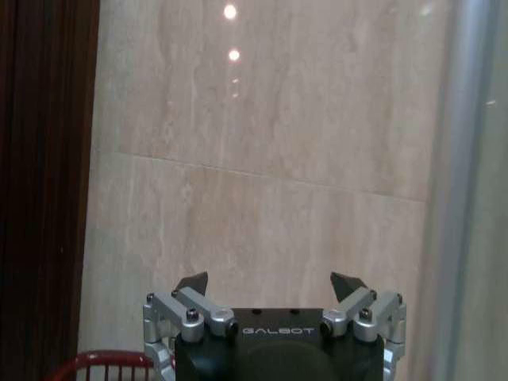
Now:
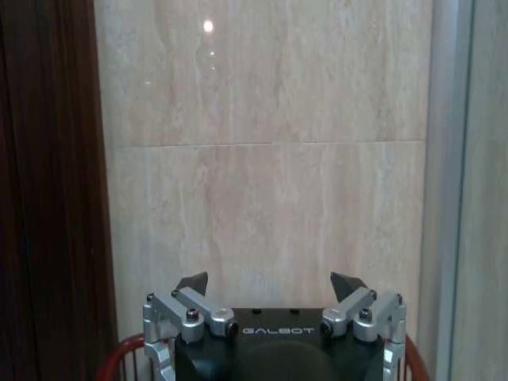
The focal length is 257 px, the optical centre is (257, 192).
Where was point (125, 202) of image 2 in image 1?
[103, 207]
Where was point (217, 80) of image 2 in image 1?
[212, 101]
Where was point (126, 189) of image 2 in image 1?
[107, 194]
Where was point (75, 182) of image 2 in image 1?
[55, 177]
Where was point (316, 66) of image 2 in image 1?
[316, 105]
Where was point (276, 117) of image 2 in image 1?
[270, 149]
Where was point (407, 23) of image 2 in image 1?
[415, 79]
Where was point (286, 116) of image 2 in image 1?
[280, 150]
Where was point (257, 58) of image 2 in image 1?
[256, 87]
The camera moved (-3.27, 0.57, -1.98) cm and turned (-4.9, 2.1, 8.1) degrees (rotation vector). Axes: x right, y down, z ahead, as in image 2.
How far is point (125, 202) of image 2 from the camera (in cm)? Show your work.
Same point in image 1: (103, 207)
Lens distortion: small
With the camera's turn undone = (103, 207) rotated by (4.9, -2.1, -8.1) degrees = (93, 208)
Parallax in x = 93 - 125 = -32 px
Pixels from centre = 93 - 257 = -164 px
Depth = (focal length * move right - pixels from centre * move ahead) / parallax = (257 * (-3.27) - (-164) * (-1.98)) / (-32) = (-840.39 - 324.72) / (-32) = -1165.11 / (-32) = 36.4 cm
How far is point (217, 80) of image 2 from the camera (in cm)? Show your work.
Same point in image 1: (212, 101)
Lens distortion: small, but non-square pixels can throw off triangulation
Estimated depth ~ 36.8 cm
